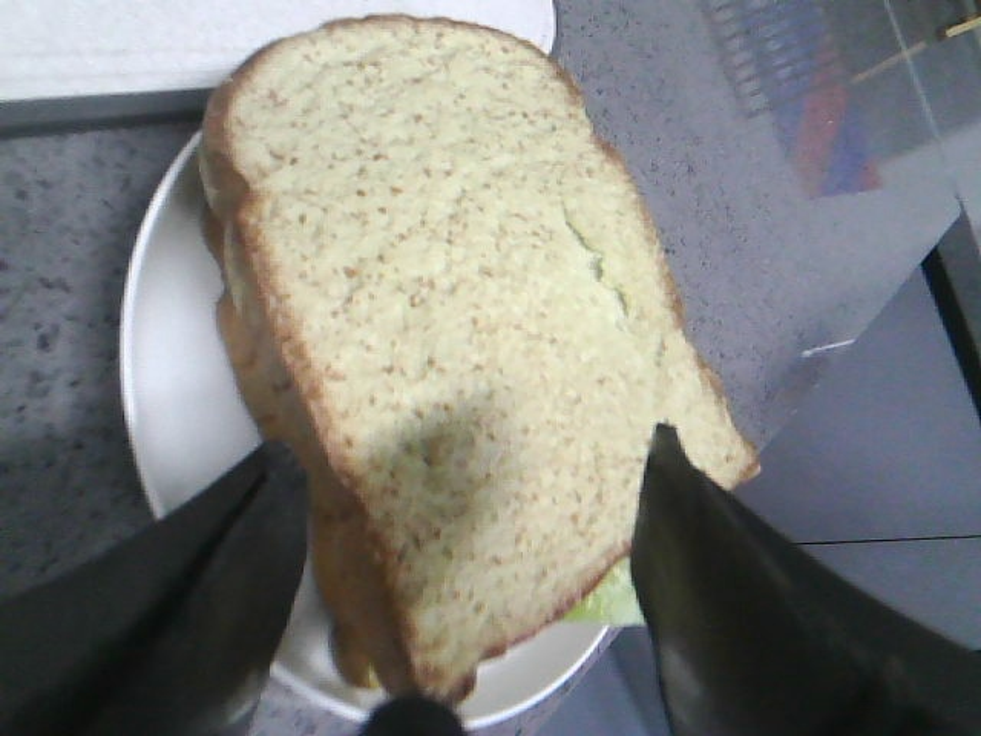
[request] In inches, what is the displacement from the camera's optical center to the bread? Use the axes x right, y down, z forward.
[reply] (-0.4, -0.2, 6.5)
